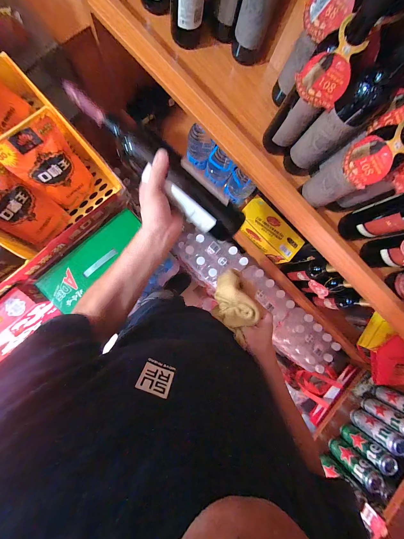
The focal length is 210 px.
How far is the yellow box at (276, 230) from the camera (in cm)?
79.3
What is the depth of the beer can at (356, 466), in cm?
71.5
